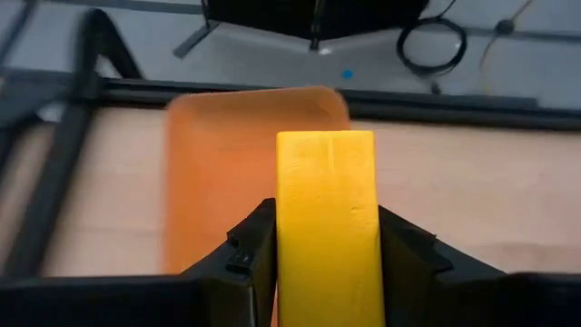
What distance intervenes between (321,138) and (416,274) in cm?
4.3

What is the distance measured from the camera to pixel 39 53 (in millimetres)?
1315

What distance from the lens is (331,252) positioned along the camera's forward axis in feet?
0.257

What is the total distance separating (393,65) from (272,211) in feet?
4.873

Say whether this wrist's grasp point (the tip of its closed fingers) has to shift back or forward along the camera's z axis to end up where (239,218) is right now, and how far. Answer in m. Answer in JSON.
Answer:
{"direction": "forward", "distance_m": 0.133}

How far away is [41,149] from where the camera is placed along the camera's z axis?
0.241 meters

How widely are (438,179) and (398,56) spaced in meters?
1.323

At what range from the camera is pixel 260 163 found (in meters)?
0.263

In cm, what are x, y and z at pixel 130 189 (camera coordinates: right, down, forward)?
(-13.7, 2.0, 24.6)

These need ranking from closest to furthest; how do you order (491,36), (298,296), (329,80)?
(298,296)
(329,80)
(491,36)

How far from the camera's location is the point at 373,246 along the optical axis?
0.265 ft

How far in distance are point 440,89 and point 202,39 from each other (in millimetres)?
1145

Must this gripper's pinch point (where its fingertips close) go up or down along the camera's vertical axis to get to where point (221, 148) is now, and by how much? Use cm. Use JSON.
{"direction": "up", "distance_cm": 3.5}

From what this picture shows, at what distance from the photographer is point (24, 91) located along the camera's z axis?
246 millimetres

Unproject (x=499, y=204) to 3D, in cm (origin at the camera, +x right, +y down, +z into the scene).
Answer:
(18.7, 3.5, 26.3)

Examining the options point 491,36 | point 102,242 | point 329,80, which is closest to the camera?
point 102,242

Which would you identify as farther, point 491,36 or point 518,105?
point 491,36

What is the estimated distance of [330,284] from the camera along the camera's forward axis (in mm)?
76

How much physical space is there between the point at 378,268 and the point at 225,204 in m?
0.182

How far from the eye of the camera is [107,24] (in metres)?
0.280

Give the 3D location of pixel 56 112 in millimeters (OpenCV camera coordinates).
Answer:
(-200, -46, 246)

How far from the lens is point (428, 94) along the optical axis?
0.293 meters

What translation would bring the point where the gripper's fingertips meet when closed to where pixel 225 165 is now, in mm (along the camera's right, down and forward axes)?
(-70, -19, 151)

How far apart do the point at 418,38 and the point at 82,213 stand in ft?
5.247

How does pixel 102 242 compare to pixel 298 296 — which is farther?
pixel 102 242

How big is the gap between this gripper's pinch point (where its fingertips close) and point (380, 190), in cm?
16.6

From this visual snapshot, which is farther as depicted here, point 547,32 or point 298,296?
point 547,32
